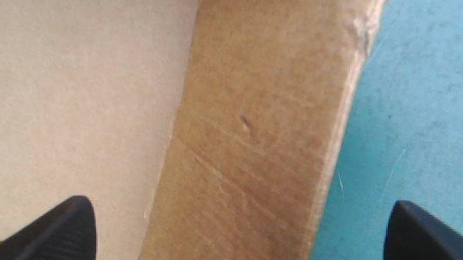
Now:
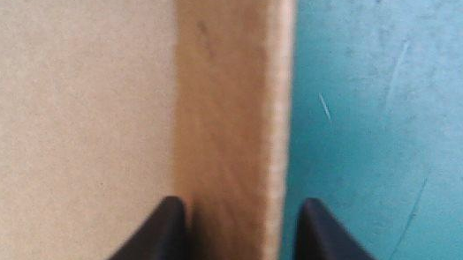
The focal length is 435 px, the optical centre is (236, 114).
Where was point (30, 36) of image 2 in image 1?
[140, 92]
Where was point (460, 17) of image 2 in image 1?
[444, 139]
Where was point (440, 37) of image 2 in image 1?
[429, 150]
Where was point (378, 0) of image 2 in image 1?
[389, 116]
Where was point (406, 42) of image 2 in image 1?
[404, 148]
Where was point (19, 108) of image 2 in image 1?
[119, 140]
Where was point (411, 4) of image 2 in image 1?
[411, 123]
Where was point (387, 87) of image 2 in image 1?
[386, 177]
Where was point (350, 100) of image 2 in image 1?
[359, 180]
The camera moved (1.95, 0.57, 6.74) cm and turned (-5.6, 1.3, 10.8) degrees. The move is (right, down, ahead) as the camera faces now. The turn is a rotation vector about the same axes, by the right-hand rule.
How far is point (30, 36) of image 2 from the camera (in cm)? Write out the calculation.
In image 1: (140, 92)
Lens distortion: small
Corrected for the turn = (140, 92) rotated by (5.6, -1.3, -10.8) degrees = (122, 69)
Shift in x = 122 - 30 = 92 px
Pixels from centre = 122 - 236 = -114 px
Depth = (focal length × move right - pixels from centre × move ahead) / shift = (435 × 1.95 - (-114) × 6.74) / 92 = (848.25 - (-768.36)) / 92 = 1616.61 / 92 = 17.6 cm
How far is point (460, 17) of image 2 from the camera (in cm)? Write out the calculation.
In image 1: (444, 139)
Lens distortion: small
Corrected for the turn = (444, 139) rotated by (5.6, -1.3, -10.8) degrees = (430, 58)
Shift in y = 58 - 17 = 41 px
Pixels from centre = 58 - 114 = -56 px
Depth = (focal length × move down - pixels from centre × move ahead) / shift = (435 × 0.57 - (-56) × 6.74) / 41 = (247.95 - (-377.44)) / 41 = 625.39 / 41 = 15.3 cm
